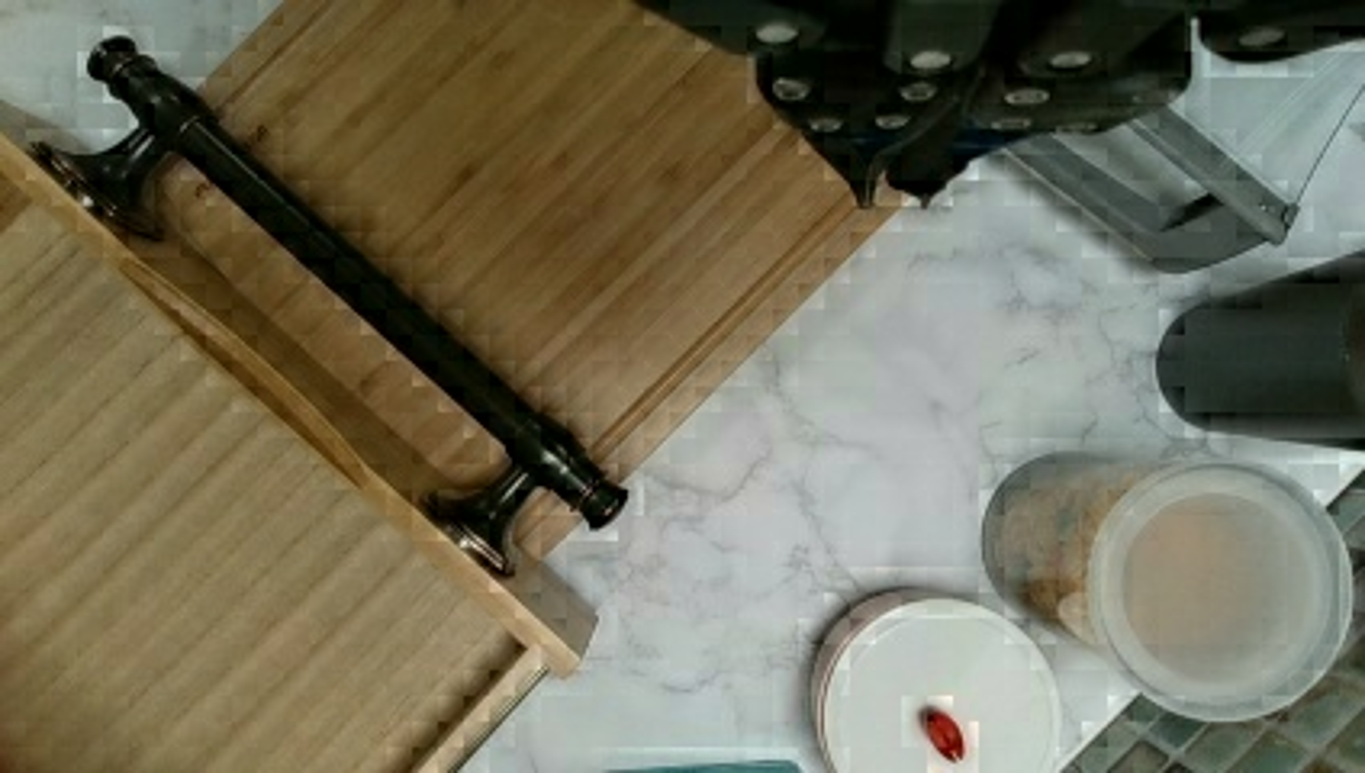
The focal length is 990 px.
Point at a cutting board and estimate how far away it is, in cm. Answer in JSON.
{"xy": [548, 207], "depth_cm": 52.1}
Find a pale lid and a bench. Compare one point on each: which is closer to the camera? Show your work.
Pale lid: pixel (1202, 581), depth ~ 39.0 cm
Bench: pixel (838, 436), depth ~ 53.9 cm
Compare the depths: 39.0 < 53.9
Answer: pale lid
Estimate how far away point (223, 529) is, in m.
0.507
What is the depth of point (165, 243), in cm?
47.3
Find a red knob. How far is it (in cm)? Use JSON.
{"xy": [944, 735], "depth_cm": 45.3}
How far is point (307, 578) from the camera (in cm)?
51.3
